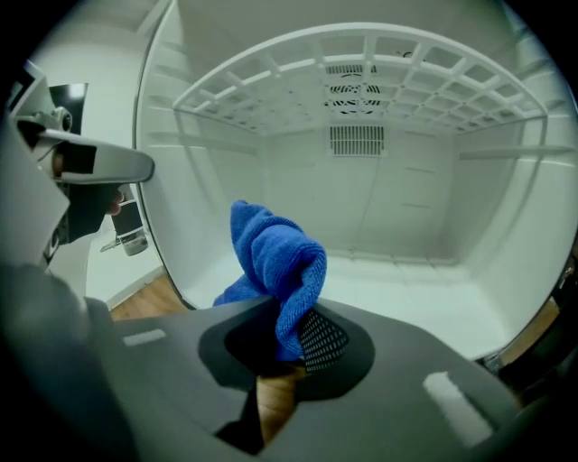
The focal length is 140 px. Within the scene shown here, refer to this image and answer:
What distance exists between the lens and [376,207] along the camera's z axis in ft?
0.70

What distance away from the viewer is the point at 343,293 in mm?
139

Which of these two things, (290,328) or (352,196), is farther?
(352,196)

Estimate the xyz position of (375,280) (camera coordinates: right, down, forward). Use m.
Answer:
(0.103, 0.065, 0.147)

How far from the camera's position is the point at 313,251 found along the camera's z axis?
0.09 metres

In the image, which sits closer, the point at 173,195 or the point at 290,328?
the point at 290,328

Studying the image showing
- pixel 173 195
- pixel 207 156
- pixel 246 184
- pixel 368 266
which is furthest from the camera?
pixel 246 184

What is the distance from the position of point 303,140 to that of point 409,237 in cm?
25.9

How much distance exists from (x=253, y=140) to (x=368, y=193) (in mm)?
222

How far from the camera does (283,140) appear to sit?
22.6cm

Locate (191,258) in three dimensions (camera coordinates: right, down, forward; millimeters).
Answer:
(-118, 36, 137)

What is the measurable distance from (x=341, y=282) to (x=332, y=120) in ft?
0.77

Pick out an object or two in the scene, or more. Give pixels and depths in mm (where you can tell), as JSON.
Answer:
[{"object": "wire shelf", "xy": [360, 80]}, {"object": "cloth", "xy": [275, 256], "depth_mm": 84}, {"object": "white fridge floor", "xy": [406, 294], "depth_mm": 119}]

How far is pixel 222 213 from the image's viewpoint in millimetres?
177

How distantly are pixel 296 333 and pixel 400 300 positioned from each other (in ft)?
0.39

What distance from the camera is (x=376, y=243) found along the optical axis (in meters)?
0.23

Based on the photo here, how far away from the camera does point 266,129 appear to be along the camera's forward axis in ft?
0.69

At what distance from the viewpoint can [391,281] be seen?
0.461ft
